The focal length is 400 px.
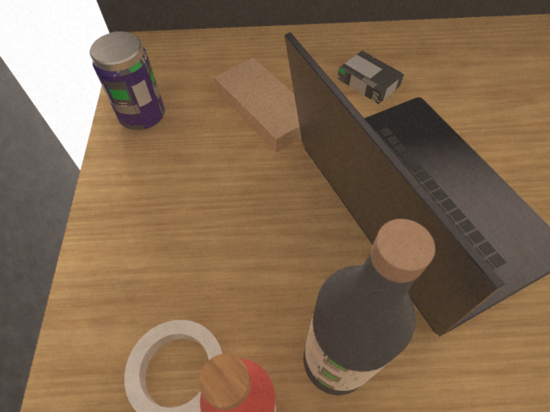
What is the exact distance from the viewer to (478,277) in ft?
1.008

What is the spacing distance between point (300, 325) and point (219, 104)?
39.7 cm

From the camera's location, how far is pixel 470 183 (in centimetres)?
58.0

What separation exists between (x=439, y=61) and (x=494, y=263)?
41.1 centimetres

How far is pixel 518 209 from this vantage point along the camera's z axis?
0.557m

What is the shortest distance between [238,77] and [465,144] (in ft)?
1.246

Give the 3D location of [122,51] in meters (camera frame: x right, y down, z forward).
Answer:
(-0.211, -0.214, 0.554)

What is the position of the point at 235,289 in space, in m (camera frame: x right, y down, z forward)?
(-0.051, 0.107, 0.511)

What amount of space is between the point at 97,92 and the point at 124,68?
1344 millimetres

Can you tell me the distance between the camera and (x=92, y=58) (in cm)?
55.0

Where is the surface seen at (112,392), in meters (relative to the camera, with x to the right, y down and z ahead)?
(-0.182, 0.209, 0.448)

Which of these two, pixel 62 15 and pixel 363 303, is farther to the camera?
pixel 62 15

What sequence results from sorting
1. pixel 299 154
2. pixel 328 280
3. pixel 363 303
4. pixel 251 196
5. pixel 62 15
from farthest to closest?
pixel 62 15 > pixel 299 154 > pixel 251 196 > pixel 328 280 > pixel 363 303

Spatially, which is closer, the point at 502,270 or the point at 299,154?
the point at 502,270

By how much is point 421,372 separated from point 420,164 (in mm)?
295

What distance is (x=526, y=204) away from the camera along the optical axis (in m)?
0.560

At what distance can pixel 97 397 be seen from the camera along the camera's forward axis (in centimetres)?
44.6

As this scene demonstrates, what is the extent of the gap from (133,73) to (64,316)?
0.336m

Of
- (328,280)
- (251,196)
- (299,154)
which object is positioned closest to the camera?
(328,280)

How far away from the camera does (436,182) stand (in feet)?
1.909

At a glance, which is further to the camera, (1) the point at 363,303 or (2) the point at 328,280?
(2) the point at 328,280

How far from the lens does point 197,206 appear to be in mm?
578

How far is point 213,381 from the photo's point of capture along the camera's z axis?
0.786 ft
